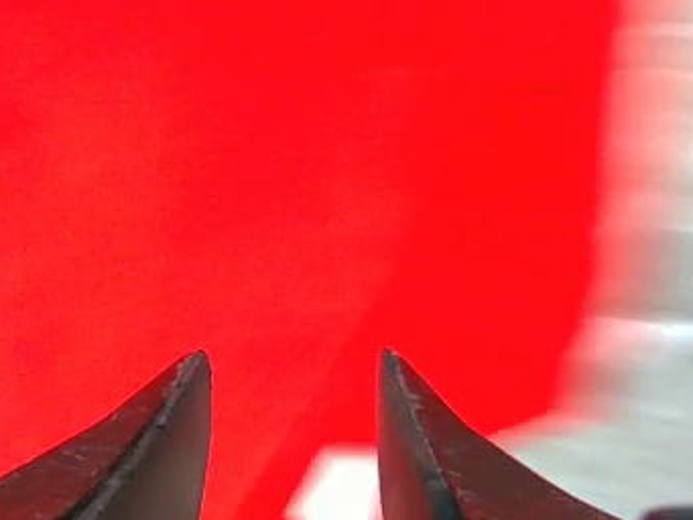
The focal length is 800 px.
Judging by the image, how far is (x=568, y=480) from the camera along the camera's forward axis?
10.20 inches

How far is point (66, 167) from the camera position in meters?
0.267

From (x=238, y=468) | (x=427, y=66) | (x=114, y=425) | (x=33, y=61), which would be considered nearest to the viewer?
(x=114, y=425)

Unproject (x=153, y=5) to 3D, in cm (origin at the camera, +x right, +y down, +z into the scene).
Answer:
(-6.0, -7.9, 24.6)

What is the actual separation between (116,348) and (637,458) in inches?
7.00

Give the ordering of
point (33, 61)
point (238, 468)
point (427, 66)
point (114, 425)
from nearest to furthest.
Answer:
point (114, 425) → point (427, 66) → point (33, 61) → point (238, 468)

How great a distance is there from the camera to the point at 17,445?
30.4 cm

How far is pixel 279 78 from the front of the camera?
243 mm

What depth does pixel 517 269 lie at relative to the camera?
0.244 meters

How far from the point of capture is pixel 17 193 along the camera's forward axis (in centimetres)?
27.4

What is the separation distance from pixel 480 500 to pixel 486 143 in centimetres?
16.8

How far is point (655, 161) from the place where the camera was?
22.9 centimetres

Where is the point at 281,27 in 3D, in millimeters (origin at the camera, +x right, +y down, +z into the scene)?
(-20, -69, 240)

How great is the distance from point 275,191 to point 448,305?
0.212 feet

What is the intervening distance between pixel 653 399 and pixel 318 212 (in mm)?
118

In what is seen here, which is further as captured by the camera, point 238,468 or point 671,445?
point 238,468

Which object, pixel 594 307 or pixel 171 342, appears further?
pixel 171 342

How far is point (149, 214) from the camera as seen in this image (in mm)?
264

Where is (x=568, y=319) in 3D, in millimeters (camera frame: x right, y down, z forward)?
(67, 18, 245)

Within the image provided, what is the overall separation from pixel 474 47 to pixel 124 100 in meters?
0.111

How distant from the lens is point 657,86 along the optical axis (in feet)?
0.735

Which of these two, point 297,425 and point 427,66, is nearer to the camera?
point 427,66

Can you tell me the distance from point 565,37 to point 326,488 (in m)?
0.166
